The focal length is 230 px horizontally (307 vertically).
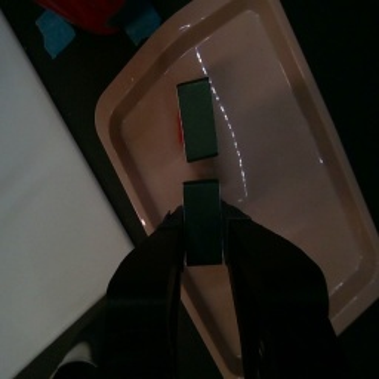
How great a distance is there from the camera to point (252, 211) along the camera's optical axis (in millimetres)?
188

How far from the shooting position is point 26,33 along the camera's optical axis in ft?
0.578

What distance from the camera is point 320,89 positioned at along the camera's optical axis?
178 millimetres

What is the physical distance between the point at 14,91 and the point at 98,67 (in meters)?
0.067

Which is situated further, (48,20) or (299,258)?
(48,20)

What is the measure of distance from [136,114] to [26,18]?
100 mm

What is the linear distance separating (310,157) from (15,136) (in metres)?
0.236

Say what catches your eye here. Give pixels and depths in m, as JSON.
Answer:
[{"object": "pink tray", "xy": [282, 148], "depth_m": 0.183}]

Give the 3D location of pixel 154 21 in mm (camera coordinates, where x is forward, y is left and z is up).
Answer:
(174, 27, 95)

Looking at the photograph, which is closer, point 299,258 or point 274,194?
point 299,258

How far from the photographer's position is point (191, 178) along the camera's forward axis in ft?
0.610

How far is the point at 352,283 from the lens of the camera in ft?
0.627

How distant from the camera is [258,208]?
0.188 m

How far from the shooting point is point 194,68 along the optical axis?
178 millimetres

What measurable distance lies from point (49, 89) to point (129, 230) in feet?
0.342

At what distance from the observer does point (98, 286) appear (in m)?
0.195

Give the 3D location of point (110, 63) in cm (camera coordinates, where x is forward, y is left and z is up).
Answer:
(17.9, 6.3, 7.4)

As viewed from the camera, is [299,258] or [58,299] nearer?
[299,258]
